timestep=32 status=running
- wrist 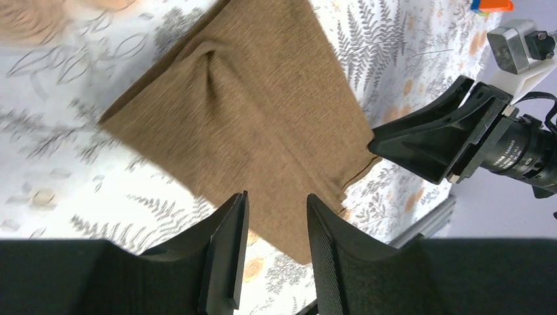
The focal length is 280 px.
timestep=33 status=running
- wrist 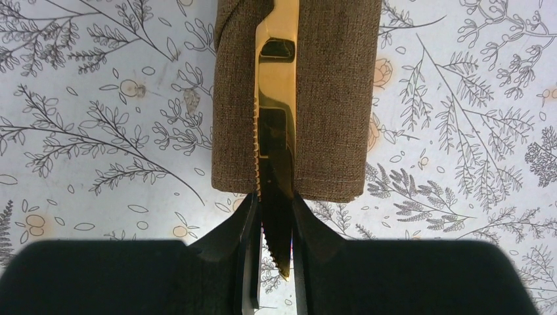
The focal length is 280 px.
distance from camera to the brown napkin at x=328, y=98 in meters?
0.130 metres.
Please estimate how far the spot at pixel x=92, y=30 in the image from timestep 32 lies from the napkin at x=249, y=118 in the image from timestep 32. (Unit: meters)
My estimate is 0.101 metres.
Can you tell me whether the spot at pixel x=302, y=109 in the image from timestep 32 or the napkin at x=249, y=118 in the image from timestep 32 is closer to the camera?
The napkin at x=249, y=118 in the image from timestep 32 is the nearer one.
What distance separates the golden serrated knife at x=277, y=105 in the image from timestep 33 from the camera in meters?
Approximately 0.112 metres.
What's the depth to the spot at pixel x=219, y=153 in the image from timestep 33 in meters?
The camera is 0.138 metres from the spot at pixel x=219, y=153 in the image from timestep 33.
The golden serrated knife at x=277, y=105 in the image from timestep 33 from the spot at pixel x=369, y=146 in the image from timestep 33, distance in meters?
Somewhere around 0.097 metres.
